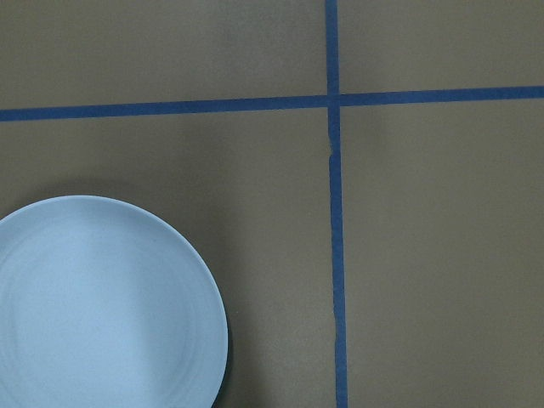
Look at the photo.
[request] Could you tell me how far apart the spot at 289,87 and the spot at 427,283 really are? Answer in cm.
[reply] 20.2 cm.
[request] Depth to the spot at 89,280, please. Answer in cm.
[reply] 33.1 cm.
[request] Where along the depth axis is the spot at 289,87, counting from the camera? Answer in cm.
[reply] 32.6 cm.
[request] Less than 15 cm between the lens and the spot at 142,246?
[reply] No.
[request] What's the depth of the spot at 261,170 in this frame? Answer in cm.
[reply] 33.0 cm.
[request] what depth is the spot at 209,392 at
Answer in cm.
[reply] 31.9 cm.
